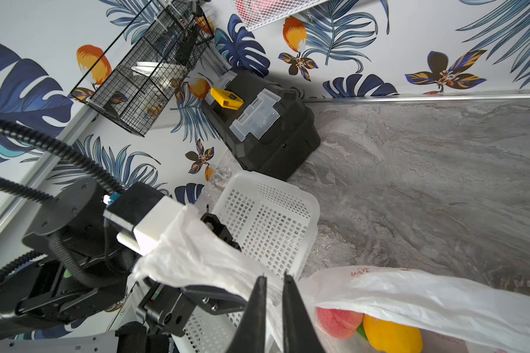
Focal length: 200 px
- In the wrist camera image, what side-to-side and up-down translation aligns the tool tip with the yellow fruit at (396, 338) (cm)?
- Move 15.6 cm right and 20.8 cm down.
- How far should the hand move laterally to line up with the bag at (471, 319) (cm)?
- I'd say 15.9 cm right.
- The basket at (270, 214), left of the hand or right of it?
- Left for the basket at (270, 214).
- In the image, to point at the bag at (471, 319), up or down for the end effector?
- Down, in the camera frame.
